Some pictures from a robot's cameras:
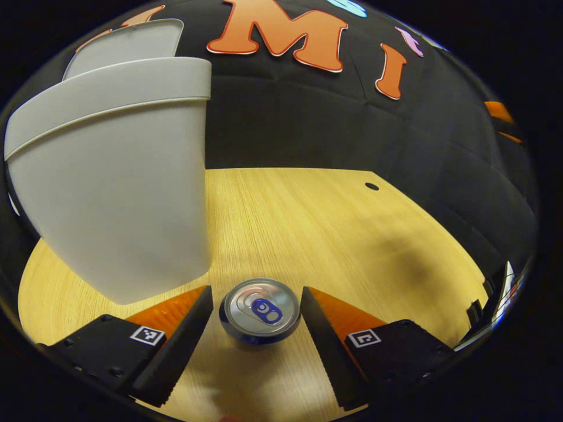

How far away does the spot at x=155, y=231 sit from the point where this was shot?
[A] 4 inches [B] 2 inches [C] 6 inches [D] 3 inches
C
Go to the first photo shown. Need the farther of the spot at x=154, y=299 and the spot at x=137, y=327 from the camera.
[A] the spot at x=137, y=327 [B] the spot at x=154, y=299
B
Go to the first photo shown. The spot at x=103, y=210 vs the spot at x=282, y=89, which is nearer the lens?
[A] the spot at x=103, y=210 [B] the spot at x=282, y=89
A
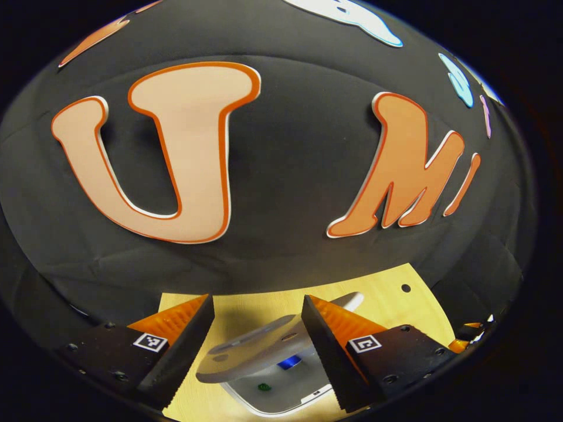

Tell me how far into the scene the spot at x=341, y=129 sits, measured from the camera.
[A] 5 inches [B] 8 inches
B
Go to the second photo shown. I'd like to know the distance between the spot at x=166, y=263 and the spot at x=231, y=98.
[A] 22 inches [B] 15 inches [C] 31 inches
B
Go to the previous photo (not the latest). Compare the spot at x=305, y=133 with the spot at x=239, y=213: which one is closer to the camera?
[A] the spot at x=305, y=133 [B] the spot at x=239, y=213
B
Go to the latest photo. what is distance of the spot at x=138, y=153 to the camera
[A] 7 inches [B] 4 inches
A
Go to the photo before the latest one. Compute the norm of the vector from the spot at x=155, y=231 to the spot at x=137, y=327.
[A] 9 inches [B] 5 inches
B
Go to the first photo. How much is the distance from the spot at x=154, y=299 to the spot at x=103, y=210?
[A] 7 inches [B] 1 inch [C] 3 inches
A
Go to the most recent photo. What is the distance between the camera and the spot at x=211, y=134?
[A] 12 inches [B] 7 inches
B
